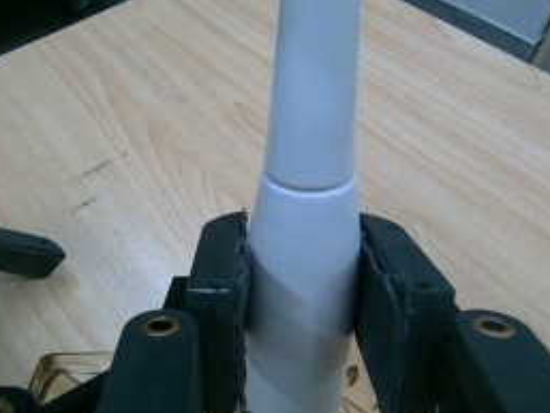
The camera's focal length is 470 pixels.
(1) Seen from the camera, which is farther off, the spot at (178, 71) or the spot at (446, 349)?
Solution: The spot at (178, 71).
(2) Which is nearest the camera out of the spot at (384, 210) and the spot at (187, 352)?
Solution: The spot at (187, 352).
(3) Compute the norm of the vector from the spot at (384, 210) to the spot at (63, 358).
Solution: 7.0 in.
(4) Compute the depth of the spot at (31, 262) in camera coordinates.
Solution: 8.5 in.
(5) which is nearer, the spot at (63, 358) or the spot at (161, 159)
Solution: The spot at (63, 358).
